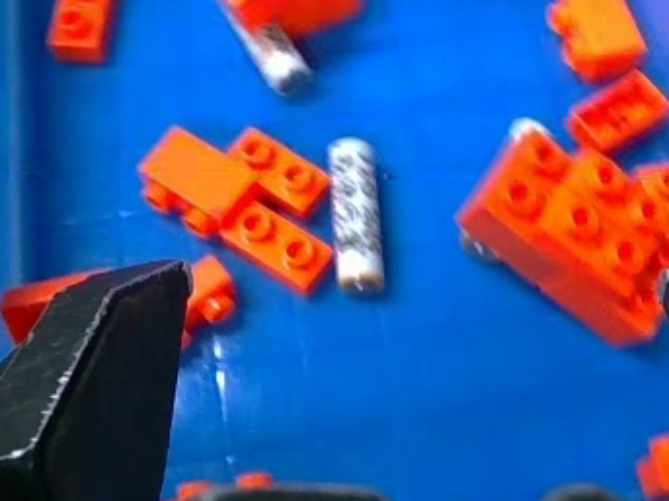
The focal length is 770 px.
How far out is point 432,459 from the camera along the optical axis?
0.21 meters

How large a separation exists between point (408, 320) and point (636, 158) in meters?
0.10

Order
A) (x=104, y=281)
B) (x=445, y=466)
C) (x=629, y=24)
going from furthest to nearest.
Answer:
(x=629, y=24) > (x=445, y=466) > (x=104, y=281)

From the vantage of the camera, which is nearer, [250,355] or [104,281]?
[104,281]

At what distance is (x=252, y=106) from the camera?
259 millimetres

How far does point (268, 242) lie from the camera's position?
228 millimetres

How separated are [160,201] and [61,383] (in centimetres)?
17.3

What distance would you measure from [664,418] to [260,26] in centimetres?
17.3

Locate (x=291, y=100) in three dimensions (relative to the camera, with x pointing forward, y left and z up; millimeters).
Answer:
(259, 14, 50)

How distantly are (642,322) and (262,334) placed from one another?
0.353 ft

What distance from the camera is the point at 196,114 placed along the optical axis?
25.8 cm

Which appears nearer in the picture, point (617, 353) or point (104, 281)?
point (104, 281)

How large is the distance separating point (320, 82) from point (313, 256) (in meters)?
0.07

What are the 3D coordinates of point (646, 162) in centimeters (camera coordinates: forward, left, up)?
(24.7, -10.2, 2.9)

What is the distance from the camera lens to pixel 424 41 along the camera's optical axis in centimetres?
27.0

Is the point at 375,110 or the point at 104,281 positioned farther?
the point at 375,110

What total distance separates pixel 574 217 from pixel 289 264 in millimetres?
80

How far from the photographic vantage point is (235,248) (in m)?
0.23

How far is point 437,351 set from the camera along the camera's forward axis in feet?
0.73

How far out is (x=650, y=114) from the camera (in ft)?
0.80

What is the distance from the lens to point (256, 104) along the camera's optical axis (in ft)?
0.85

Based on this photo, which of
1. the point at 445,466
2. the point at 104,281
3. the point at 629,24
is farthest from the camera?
the point at 629,24

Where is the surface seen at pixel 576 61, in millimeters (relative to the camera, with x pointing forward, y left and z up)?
(258, -82, 64)
